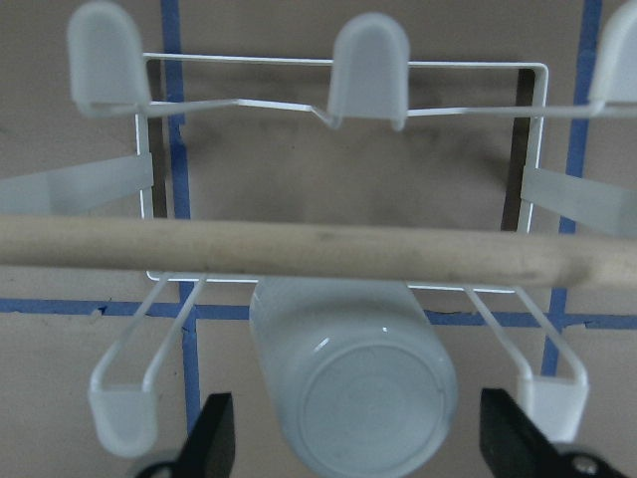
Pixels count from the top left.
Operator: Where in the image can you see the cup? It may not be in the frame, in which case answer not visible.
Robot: (352,393)
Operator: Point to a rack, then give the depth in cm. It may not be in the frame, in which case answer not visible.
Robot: (369,60), 11.6 cm
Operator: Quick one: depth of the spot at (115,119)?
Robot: Approximately 27.7 cm.
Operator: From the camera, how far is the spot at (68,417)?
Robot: Approximately 32.5 cm.
